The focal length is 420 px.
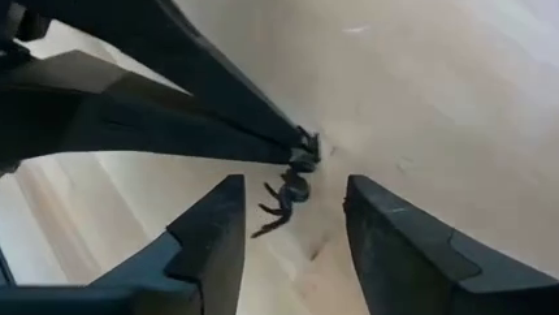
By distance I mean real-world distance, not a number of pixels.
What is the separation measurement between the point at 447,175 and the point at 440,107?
0.016 m

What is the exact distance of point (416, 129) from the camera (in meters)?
0.103

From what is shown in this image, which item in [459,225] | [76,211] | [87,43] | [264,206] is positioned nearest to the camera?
[459,225]

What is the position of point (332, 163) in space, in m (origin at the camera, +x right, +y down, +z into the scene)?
(0.014, 0.001, 0.119)

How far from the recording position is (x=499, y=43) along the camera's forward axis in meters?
0.089

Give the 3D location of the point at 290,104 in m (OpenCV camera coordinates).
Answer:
(0.003, -0.015, 0.124)

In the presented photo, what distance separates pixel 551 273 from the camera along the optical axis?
0.295ft

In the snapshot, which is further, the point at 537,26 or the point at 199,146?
the point at 199,146

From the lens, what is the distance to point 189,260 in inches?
2.57

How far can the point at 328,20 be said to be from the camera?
0.113m

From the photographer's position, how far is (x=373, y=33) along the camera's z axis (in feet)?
0.347

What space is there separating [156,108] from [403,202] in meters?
0.061

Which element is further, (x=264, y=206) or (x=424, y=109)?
(x=264, y=206)

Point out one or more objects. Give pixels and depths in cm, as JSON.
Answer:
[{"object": "spider", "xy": [286, 190], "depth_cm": 12.9}]

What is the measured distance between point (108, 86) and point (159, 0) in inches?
0.99

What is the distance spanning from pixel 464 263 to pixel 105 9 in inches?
3.30

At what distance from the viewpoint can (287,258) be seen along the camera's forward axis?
0.133 metres

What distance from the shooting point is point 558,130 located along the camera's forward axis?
85 millimetres
